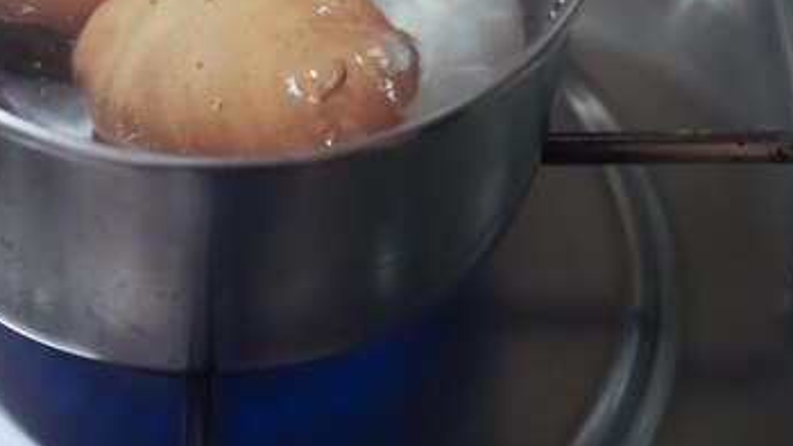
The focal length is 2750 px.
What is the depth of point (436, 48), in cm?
49.2
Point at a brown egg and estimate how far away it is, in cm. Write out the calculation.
Location: (241, 62)
Edges: (73, 57), (413, 66)
Apparent size = √((413 - 73)² + (66 - 57)²) = 340 px
Actual size ≈ 5.8 cm
Depth = focal length · actual size / apparent size = 2750 · 5.8 / 340 = 46.9 cm
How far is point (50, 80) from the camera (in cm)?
49.0
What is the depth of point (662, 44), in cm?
59.3
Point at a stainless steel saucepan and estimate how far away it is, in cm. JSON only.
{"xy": [159, 209], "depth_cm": 44.4}
